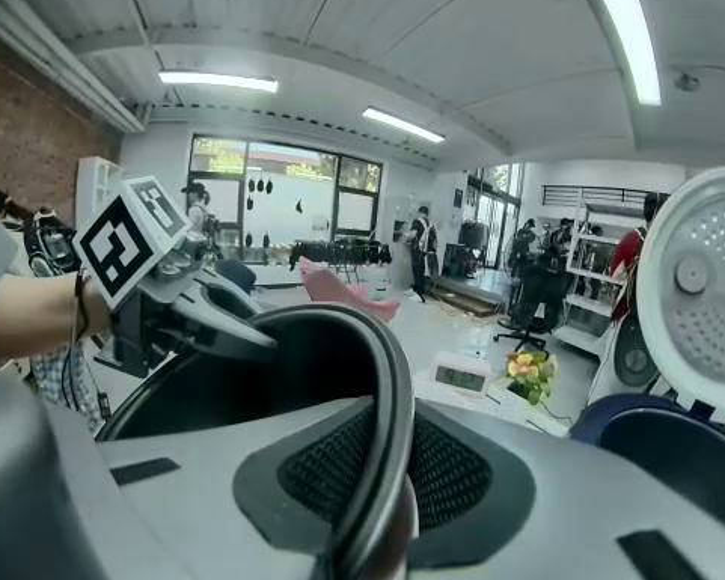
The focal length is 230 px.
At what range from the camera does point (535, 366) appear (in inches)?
13.58

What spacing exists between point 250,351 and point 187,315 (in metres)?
0.06

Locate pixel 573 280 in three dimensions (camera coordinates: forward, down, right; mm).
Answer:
(1738, -86, 2130)

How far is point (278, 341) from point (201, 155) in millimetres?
4468

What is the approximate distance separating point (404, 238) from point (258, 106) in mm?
3314

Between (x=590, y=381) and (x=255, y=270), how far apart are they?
4.81 metres

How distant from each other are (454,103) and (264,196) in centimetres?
328.5

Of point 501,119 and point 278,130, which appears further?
point 278,130

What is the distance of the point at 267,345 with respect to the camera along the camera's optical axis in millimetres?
178

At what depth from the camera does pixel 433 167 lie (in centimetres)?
442.0

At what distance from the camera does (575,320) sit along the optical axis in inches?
96.73

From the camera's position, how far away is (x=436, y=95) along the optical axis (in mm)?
2147

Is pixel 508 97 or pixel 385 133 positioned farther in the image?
pixel 385 133

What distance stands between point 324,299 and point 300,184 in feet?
10.24

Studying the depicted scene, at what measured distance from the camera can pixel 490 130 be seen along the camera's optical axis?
264.1cm

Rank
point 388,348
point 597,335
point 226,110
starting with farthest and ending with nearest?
point 226,110
point 597,335
point 388,348

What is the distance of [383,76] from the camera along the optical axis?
1898 millimetres

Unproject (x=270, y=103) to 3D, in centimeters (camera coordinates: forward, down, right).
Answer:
(265.5, -265.7, -139.9)

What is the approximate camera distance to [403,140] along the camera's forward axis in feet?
12.26

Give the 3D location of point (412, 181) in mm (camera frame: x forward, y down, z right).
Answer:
(4399, -2284, 1004)

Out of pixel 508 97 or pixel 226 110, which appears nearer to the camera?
pixel 508 97

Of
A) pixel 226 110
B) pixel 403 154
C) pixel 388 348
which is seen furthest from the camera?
pixel 403 154

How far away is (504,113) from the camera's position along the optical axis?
83.30 inches
